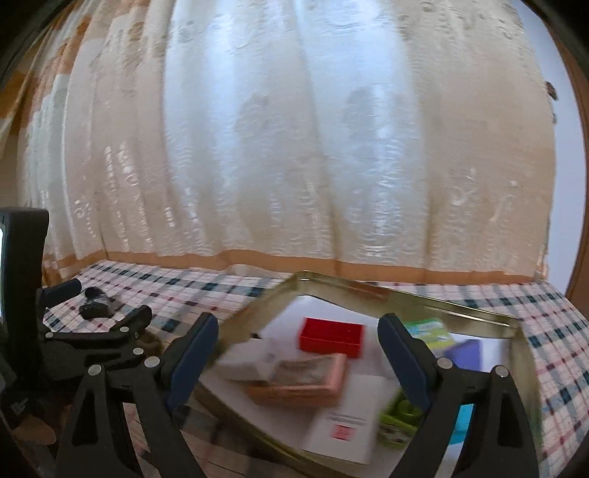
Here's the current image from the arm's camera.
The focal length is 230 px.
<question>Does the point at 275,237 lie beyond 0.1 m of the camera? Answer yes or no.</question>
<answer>yes</answer>
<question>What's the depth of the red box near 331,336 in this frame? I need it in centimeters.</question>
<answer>21.0</answer>
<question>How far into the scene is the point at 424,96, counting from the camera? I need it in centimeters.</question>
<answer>23.9</answer>
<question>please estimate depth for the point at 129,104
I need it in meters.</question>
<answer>0.295</answer>
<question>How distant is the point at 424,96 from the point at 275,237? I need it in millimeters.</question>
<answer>337</answer>
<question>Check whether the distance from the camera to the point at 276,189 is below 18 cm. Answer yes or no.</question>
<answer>no</answer>
